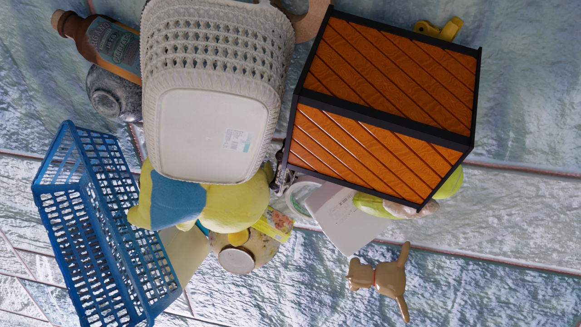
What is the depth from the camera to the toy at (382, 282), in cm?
73.3
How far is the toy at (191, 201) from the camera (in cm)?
64.3
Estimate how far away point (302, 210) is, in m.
0.69
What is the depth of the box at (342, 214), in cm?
66.0
